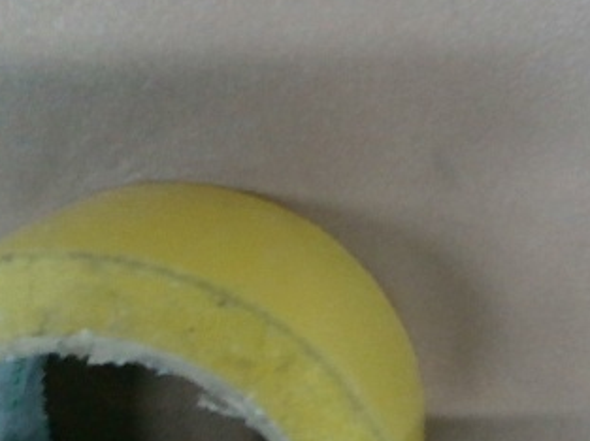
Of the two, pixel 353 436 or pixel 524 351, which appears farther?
pixel 524 351

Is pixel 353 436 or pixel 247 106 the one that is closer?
pixel 353 436

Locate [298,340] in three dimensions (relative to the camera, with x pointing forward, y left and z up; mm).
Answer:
(114, -1, -18)

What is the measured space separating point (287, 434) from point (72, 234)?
48 millimetres

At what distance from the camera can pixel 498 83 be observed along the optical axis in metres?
0.135

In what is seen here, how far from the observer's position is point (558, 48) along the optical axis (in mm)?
131

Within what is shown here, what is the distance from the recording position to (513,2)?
0.130m

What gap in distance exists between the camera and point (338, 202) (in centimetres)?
14.8

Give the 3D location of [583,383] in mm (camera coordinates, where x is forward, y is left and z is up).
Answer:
(147, -61, -34)

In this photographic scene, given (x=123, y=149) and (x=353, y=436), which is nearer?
(x=353, y=436)

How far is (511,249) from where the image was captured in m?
0.142

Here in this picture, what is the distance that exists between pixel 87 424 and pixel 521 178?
0.112 m

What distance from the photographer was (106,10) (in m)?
0.145

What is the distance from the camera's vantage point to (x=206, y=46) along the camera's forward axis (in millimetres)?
143

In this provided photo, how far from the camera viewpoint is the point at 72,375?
0.561ft

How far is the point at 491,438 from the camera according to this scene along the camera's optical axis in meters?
0.155

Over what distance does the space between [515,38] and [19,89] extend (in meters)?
0.098

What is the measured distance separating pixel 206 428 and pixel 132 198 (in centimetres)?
5.8

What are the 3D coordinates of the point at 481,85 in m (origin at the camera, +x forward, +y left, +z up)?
(0.135, -0.035, 0.026)
